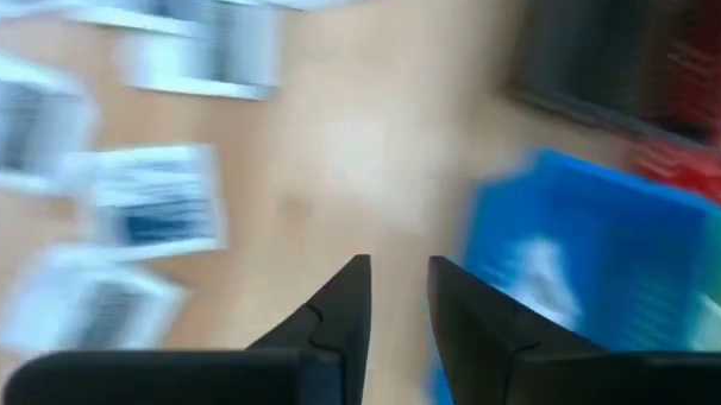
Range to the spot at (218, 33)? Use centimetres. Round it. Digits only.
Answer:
17
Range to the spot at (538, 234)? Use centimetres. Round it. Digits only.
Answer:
22
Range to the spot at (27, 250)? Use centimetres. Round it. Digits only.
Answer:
16
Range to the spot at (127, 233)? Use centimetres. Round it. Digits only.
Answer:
17
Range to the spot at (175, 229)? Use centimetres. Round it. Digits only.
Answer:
18
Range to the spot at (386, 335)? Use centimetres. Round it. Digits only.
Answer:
21
